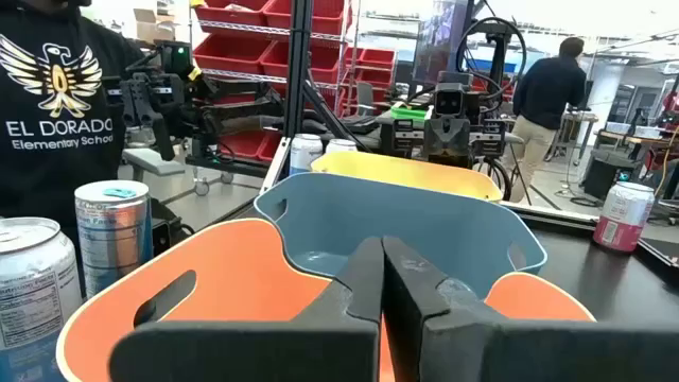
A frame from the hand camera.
* **gripper-frame in-plane TCP move to the soda can at (40, 298):** 21 cm to the left and 9 cm down.
* **left or right from the jaws to the blue bin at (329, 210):** Left.
* **the soda can at (40, 298) approach depth from the gripper tips:** 9 cm.
* **tool tip to the blue bin along axis:** 31 cm.
